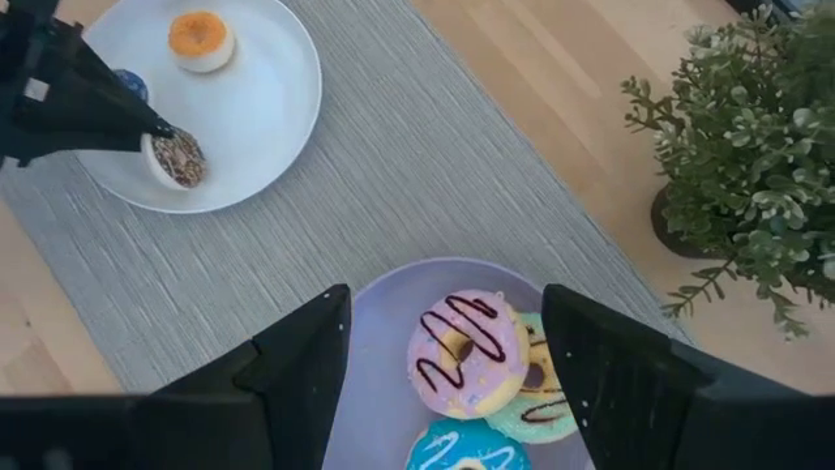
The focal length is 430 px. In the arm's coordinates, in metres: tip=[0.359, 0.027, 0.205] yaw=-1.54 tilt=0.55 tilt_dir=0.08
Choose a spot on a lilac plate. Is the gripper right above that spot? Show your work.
Lilac plate: pixel (372, 327)
Spot straight below the gripper: (440, 317)
Gap right in the picture ≈ -0.050 m
Gap up in the picture ≈ -0.006 m
Picture right, in the arm's axes = (cos(yaw), sin(yaw)) = (cos(-1.54), sin(-1.54)) = (0.031, -1.000)
Picture up, in the arm's axes = (-sin(yaw), cos(yaw)) = (1.000, 0.031)
Move = gap right · picture right + gap up · picture up = -0.050 · (0.031, -1.000) + (-0.006) · (1.000, 0.031) = (-0.008, 0.050) m
New position = tip + move = (0.359, 0.027) + (-0.008, 0.050) = (0.351, 0.077) m
Distance to move = √((-0.008)² + 0.050²) = 0.051 m
Lined up (within 0.02 m)? 0.051 ≥ 0.02, so no
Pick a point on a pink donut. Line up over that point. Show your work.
Pink donut: pixel (469, 350)
Spot straight below the gripper: (440, 317)
Gap right in the picture ≈ 0.016 m
Gap up in the picture ≈ -0.021 m
Picture right, in the arm's axes = (cos(yaw), sin(yaw)) = (cos(-1.54), sin(-1.54)) = (0.031, -1.000)
Picture up, in the arm's axes = (-sin(yaw), cos(yaw)) = (1.000, 0.031)
Move = gap right · picture right + gap up · picture up = 0.016 · (0.031, -1.000) + (-0.021) · (1.000, 0.031) = (-0.021, -0.017) m
New position = tip + move = (0.359, 0.027) + (-0.021, -0.017) = (0.338, 0.010) m
Distance to move = √((-0.021)² + (-0.017)²) = 0.027 m
Lined up before moving (within 0.02 m)? 0.027 ≥ 0.02, so no
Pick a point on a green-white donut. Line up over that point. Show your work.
Green-white donut: pixel (532, 398)
Spot straight below the gripper: (440, 317)
Gap right in the picture ≈ 0.055 m
Gap up in the picture ≈ -0.050 m
Picture right, in the arm's axes = (cos(yaw), sin(yaw)) = (cos(-1.54), sin(-1.54)) = (0.031, -1.000)
Picture up, in the arm's axes = (-sin(yaw), cos(yaw)) = (1.000, 0.031)
Move = gap right · picture right + gap up · picture up = 0.055 · (0.031, -1.000) + (-0.050) · (1.000, 0.031) = (-0.048, -0.057) m
New position = tip + move = (0.359, 0.027) + (-0.048, -0.057) = (0.311, -0.030) m
Distance to move = √((-0.048)² + (-0.057)²) = 0.075 m
Lined up before moving (within 0.02 m)? 0.075 ≥ 0.02, so no
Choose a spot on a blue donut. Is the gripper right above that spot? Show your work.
Blue donut: pixel (461, 451)
Spot straight below the gripper: (440, 317)
Gap right in the picture ≈ 0.012 m
Gap up in the picture ≈ -0.085 m
Picture right, in the arm's axes = (cos(yaw), sin(yaw)) = (cos(-1.54), sin(-1.54)) = (0.031, -1.000)
Picture up, in the arm's axes = (-sin(yaw), cos(yaw)) = (1.000, 0.031)
Move = gap right · picture right + gap up · picture up = 0.012 · (0.031, -1.000) + (-0.085) · (1.000, 0.031) = (-0.085, -0.015) m
New position = tip + move = (0.359, 0.027) + (-0.085, -0.015) = (0.274, 0.012) m
Distance to move = √((-0.085)² + (-0.015)²) = 0.086 m
Lined up (within 0.02 m)? 0.086 ≥ 0.02, so no
